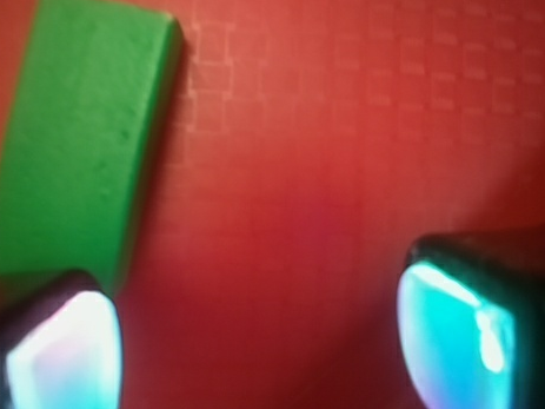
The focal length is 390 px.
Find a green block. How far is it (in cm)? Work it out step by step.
Pixel: (84, 151)
Opposite edges: (6, 127), (150, 163)
Apparent size = sqrt((150 - 6)^2 + (163 - 127)^2) = 148 px
Physical size ≈ 2.9 cm
Depth = focal length * physical size / apparent size = 390 * 2.9 / 148 = 7.6 cm
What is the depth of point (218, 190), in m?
0.09
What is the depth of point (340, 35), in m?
0.09
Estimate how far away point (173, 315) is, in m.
0.09
